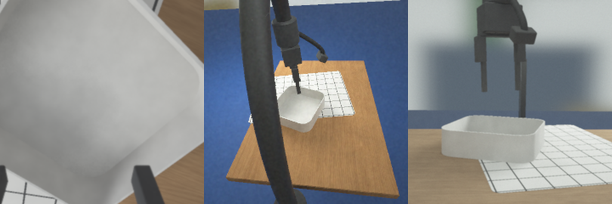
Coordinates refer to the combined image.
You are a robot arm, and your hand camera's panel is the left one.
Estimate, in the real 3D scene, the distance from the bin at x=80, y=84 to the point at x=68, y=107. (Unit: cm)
2.9 cm
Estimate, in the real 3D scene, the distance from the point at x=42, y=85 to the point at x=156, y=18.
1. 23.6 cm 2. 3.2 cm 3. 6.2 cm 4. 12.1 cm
4. 12.1 cm
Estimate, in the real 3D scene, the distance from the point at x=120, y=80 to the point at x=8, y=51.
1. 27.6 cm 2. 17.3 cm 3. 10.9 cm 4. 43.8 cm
3. 10.9 cm
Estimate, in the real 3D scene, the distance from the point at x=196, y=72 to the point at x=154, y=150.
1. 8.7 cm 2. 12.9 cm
1. 8.7 cm
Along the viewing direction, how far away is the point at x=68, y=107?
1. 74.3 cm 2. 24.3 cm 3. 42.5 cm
2. 24.3 cm
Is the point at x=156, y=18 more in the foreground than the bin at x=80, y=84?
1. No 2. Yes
2. Yes
